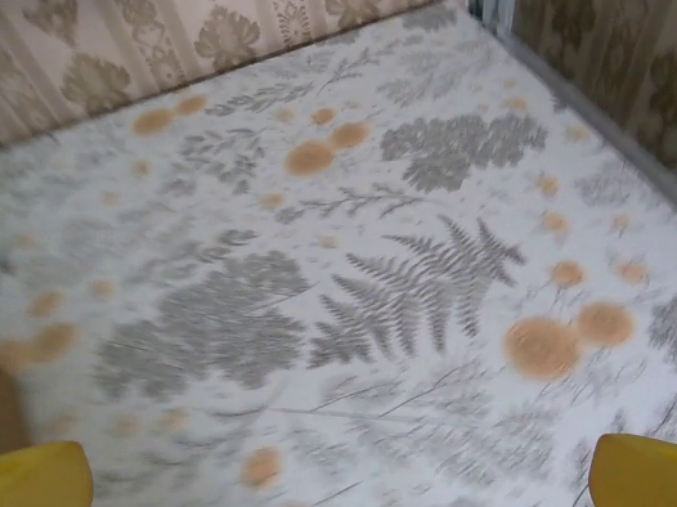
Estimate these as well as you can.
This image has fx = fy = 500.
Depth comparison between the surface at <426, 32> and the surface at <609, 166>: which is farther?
The surface at <426, 32>.
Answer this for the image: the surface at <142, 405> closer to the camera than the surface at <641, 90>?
Yep.
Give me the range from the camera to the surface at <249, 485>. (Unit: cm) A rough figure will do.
27 cm.
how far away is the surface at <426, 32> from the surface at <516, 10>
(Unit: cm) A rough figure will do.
11 cm.
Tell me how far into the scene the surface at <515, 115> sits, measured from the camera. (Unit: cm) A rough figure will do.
42 cm.
